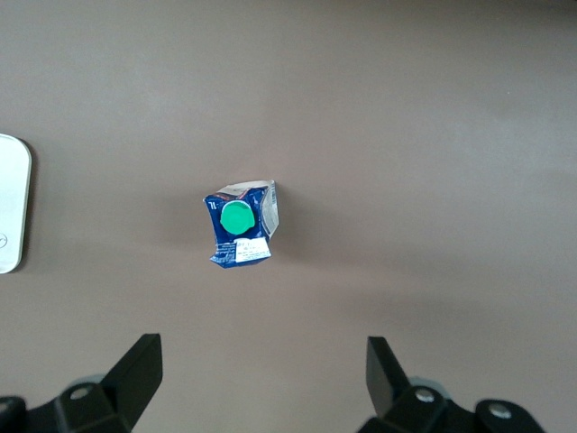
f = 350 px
I need to point straight at the green cap at column 237, row 216. How much left/right, how much up/down?
0.041 m left, then 0.039 m up

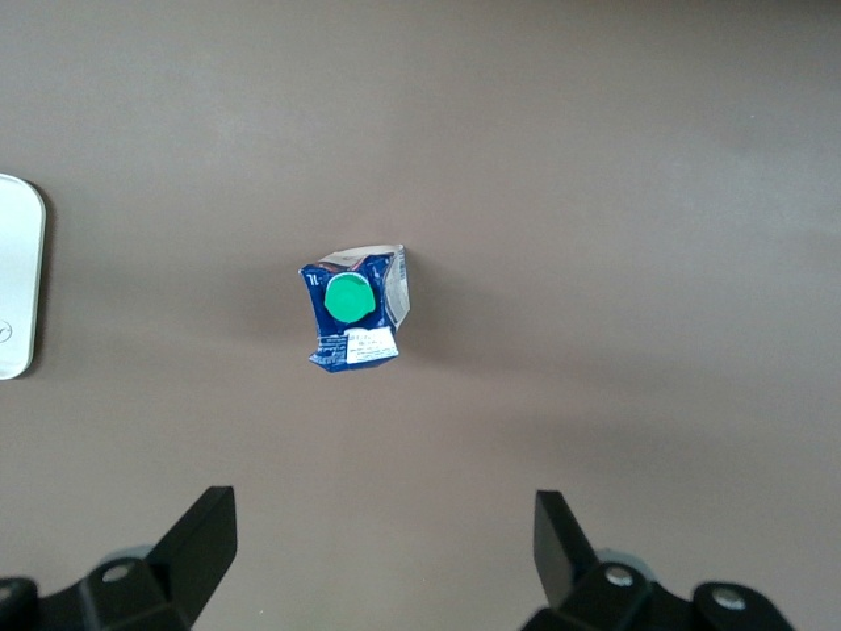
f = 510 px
I need to point straight at the green cap at column 348, row 301. How much left/right, how much up/down?
0.038 m left, then 0.049 m up

